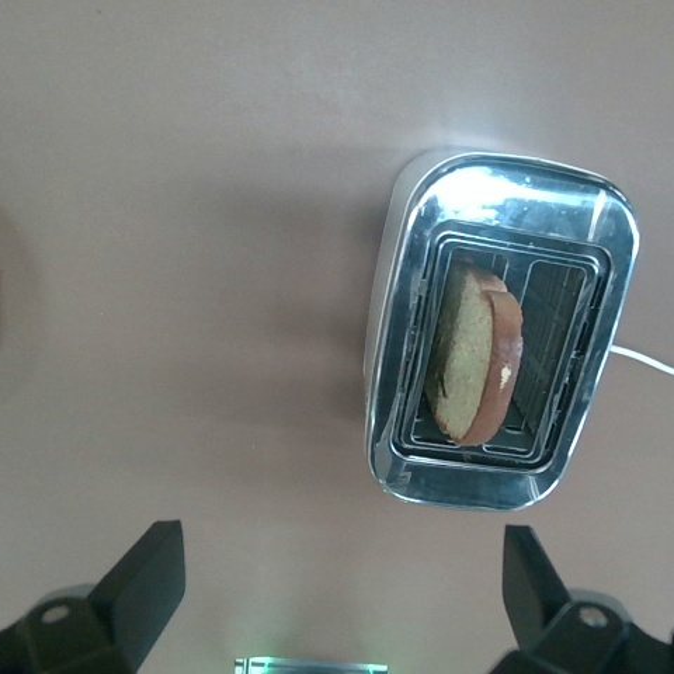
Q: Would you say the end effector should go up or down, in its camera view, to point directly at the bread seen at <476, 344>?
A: The answer is up.
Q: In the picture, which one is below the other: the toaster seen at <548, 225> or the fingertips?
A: The fingertips appear below the toaster seen at <548, 225> in the picture.
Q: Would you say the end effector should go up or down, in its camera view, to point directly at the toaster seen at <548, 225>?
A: The answer is up.
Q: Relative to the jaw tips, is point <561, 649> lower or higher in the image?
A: In the image, point <561, 649> appears lower than the jaw tips.
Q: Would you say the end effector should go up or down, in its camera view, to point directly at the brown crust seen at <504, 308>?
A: The answer is up.
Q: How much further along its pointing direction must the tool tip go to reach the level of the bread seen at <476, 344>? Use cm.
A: That'd be 16.9 centimeters.
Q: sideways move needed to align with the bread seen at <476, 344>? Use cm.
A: Maybe 6.7 centimeters to the right.
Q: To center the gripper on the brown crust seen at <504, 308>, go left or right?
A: Right for the brown crust seen at <504, 308>.
